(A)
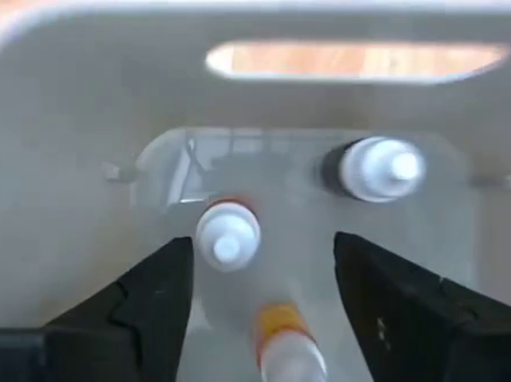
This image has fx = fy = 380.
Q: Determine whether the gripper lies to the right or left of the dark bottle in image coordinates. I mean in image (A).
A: left
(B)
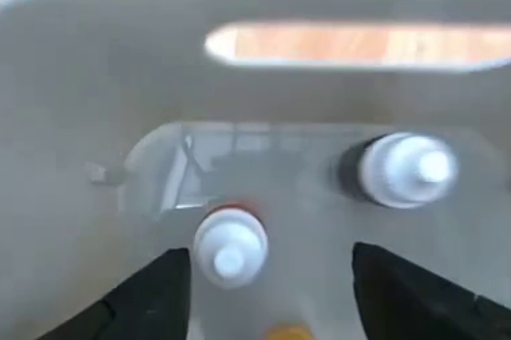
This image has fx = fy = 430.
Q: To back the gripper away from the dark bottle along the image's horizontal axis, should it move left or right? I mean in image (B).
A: left
